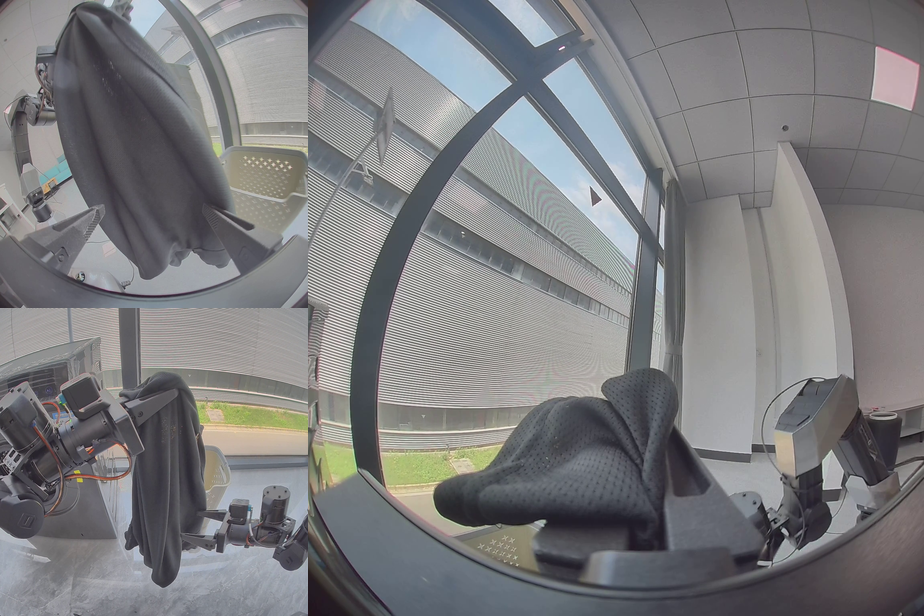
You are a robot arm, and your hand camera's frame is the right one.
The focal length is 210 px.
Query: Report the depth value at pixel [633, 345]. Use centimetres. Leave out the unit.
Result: 149
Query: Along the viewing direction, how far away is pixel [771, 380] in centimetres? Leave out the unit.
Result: 156
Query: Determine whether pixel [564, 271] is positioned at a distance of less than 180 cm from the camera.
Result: Yes.
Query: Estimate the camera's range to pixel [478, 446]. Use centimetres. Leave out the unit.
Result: 59
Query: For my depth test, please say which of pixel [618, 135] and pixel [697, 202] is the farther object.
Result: pixel [697, 202]
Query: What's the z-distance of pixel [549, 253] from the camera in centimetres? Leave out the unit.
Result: 93
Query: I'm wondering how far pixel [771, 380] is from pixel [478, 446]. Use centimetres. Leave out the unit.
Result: 216
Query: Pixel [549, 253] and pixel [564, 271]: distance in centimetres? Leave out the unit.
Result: 12
